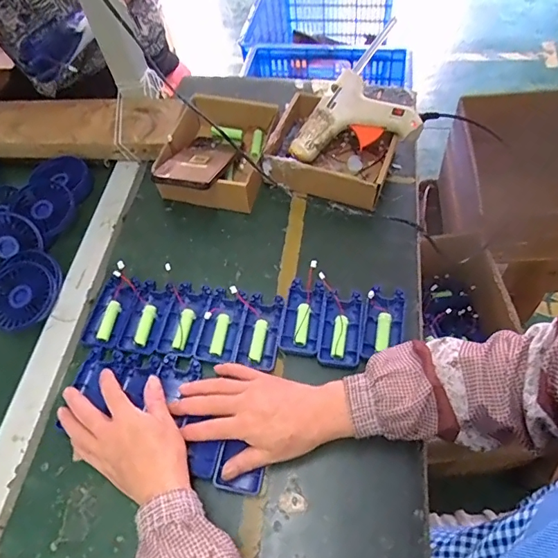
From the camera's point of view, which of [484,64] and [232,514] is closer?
[232,514]

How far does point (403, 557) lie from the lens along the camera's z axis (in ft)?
1.369

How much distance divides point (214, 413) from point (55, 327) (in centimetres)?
23.9

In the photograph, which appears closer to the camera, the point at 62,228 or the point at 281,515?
the point at 281,515

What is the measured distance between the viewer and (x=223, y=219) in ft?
2.093

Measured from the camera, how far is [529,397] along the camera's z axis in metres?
0.379

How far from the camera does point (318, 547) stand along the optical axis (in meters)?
0.426

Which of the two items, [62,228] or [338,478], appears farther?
[62,228]

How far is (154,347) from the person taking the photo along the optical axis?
1.734 ft

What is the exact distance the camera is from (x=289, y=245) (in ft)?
1.994

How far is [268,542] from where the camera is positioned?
1.409ft

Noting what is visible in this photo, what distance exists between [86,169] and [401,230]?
449 millimetres

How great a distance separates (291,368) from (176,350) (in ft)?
0.430

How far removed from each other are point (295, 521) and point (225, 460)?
86 mm

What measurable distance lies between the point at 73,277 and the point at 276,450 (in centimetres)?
34.5

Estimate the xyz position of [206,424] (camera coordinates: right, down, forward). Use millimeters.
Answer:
(-70, 141, 452)

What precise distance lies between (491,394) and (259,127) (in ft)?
1.599

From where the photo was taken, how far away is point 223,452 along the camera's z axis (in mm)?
452

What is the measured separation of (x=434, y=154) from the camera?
158.0cm

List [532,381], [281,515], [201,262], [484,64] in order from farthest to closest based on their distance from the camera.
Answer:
[484,64] > [201,262] > [281,515] > [532,381]

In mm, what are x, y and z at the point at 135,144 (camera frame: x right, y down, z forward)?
(-205, -192, 665)

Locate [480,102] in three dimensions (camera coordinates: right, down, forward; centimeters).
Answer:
(44.1, -38.5, 101.8)

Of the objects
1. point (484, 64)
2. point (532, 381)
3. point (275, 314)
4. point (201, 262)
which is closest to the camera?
point (532, 381)
